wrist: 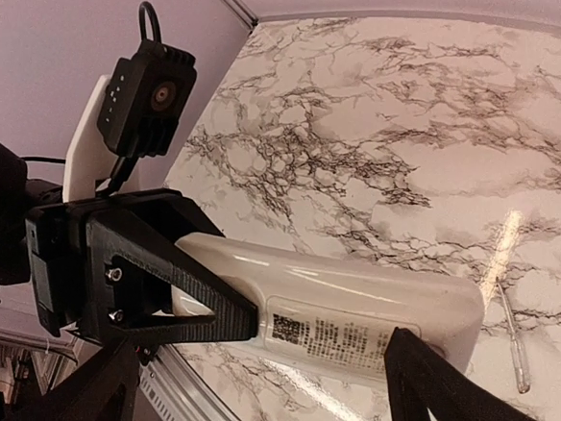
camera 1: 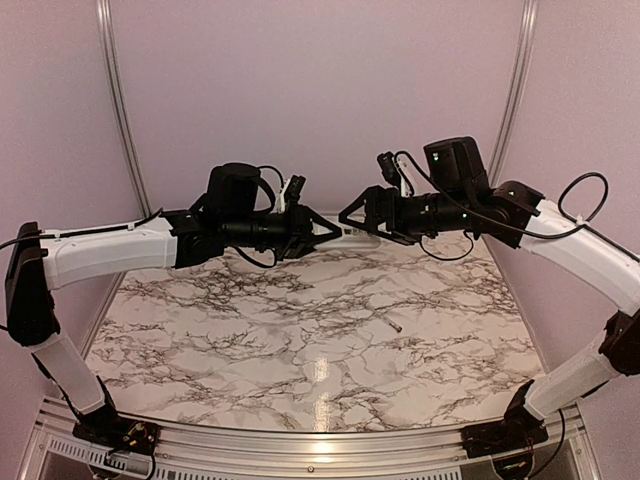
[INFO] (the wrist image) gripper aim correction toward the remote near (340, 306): 0.027 m to the right, 0.005 m up
